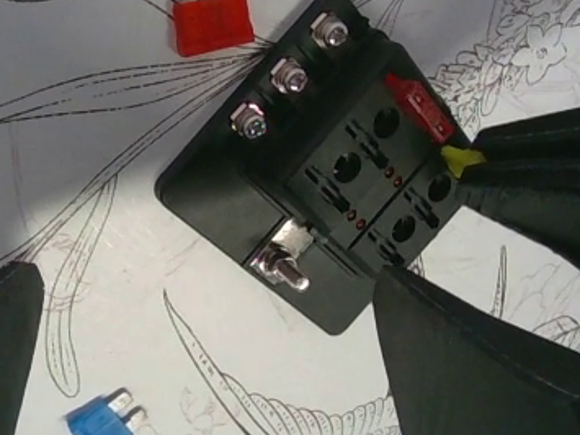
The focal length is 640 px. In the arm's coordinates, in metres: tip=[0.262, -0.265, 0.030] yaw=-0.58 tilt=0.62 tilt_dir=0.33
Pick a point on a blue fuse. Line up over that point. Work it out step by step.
Blue fuse: at (105, 422)
Where the gripper would land: (152, 234)
Gap right in the image ≈ -0.017 m
Gap up in the image ≈ -0.058 m
Image right, in the arm's axes = (cos(yaw), sin(yaw)) = (cos(-0.58), sin(-0.58)) = (0.836, -0.548)
Image up, in the arm's axes = (-sin(yaw), cos(yaw)) = (0.548, 0.836)
Move = gap right · image right + gap up · image up = -0.017 · (0.836, -0.548) + (-0.058) · (0.548, 0.836) = (-0.046, -0.039) m
Goal = tip + move = (0.262, -0.265) + (-0.046, -0.039) = (0.216, -0.304) m
Distance to move = √((-0.046)² + (-0.039)²) = 0.060 m
Lined up before moving (within 0.02 m)? 0.060 ≥ 0.02, so no
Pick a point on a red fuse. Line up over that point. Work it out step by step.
Red fuse: at (209, 17)
Where the gripper would land: (152, 234)
Gap right in the image ≈ 0.015 m
Gap up in the image ≈ 0.055 m
Image right, in the arm's axes = (cos(yaw), sin(yaw)) = (cos(-0.58), sin(-0.58)) = (0.836, -0.548)
Image up, in the arm's axes = (-sin(yaw), cos(yaw)) = (0.548, 0.836)
Move = gap right · image right + gap up · image up = 0.015 · (0.836, -0.548) + 0.055 · (0.548, 0.836) = (0.043, 0.038) m
Goal = tip + move = (0.262, -0.265) + (0.043, 0.038) = (0.305, -0.227) m
Distance to move = √(0.043² + 0.038²) = 0.057 m
Lined up before moving (within 0.02 m)? 0.057 ≥ 0.02, so no
